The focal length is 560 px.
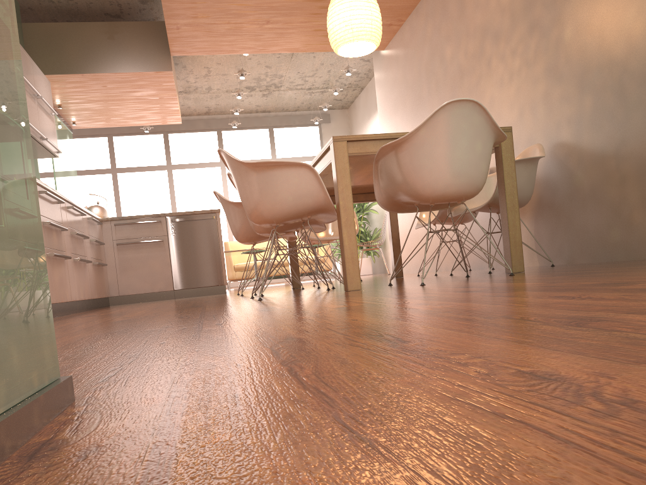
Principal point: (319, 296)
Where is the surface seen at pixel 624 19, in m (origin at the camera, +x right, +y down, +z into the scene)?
(1.71, -1.55, 3.12)

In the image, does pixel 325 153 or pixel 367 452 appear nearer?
pixel 367 452

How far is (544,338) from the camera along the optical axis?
2.23 ft

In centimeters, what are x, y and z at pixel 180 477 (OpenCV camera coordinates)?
(-8, 10, 31)

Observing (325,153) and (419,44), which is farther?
(419,44)

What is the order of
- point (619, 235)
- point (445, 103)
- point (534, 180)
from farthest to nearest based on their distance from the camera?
1. point (534, 180)
2. point (619, 235)
3. point (445, 103)

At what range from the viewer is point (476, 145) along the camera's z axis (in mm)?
2740

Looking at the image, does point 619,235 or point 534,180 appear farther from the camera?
point 534,180

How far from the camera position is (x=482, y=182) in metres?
2.83

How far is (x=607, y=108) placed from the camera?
3.32 m

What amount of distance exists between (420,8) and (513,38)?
1922 millimetres

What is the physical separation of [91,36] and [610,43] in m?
5.44

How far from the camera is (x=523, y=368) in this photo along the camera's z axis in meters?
0.51

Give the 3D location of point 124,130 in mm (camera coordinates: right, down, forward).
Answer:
(-3668, -3136, 10515)

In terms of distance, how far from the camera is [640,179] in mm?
3136

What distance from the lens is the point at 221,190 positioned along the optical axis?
10.9 metres

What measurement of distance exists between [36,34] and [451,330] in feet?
22.8

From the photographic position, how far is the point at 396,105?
6.72 metres

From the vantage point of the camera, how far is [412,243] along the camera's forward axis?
6.70 meters

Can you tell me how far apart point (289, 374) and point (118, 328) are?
1278 millimetres

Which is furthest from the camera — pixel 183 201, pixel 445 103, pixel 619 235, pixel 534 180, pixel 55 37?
pixel 183 201

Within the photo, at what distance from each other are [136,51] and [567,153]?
4952 millimetres

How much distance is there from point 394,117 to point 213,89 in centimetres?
399
